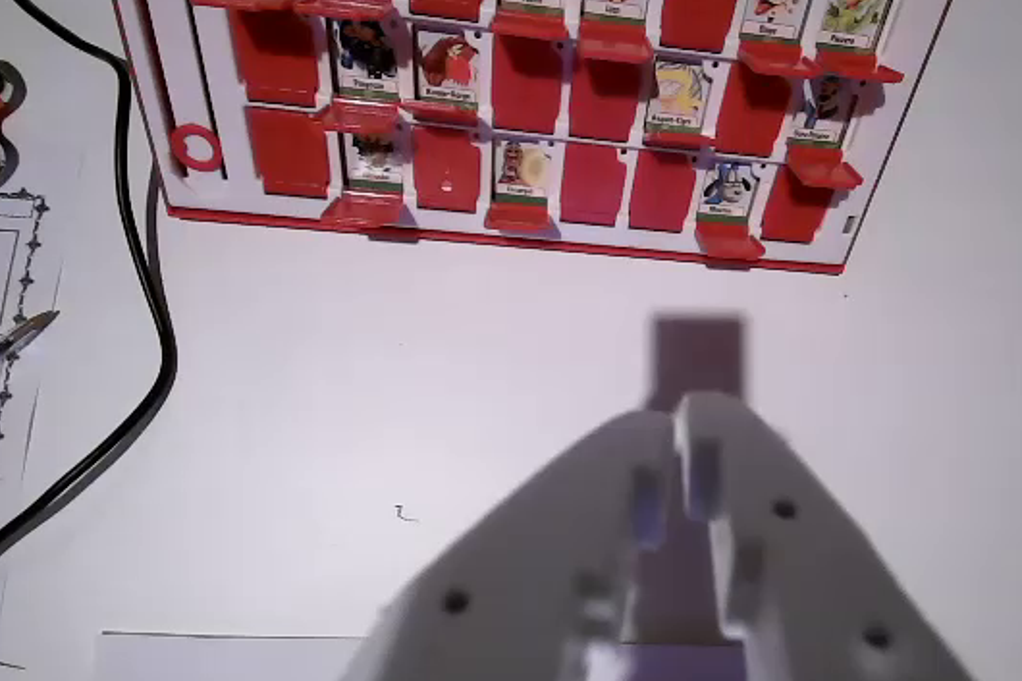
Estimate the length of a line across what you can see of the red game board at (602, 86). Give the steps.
Actual size ≈ 30.6 cm
Opposite edges: (139, 86), (911, 86)
Size in the image = 911 - 139 = 772 px
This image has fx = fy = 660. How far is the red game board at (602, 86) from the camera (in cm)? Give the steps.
Depth = focal length * actual size / size in the image = 660 * 30.6 / 772 = 26.2 cm
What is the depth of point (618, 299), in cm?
31.9
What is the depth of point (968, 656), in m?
0.314
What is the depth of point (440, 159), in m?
0.284
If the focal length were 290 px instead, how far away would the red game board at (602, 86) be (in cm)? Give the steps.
Depth = focal length * actual size / size in the image = 290 * 30.6 / 772 = 11.5 cm
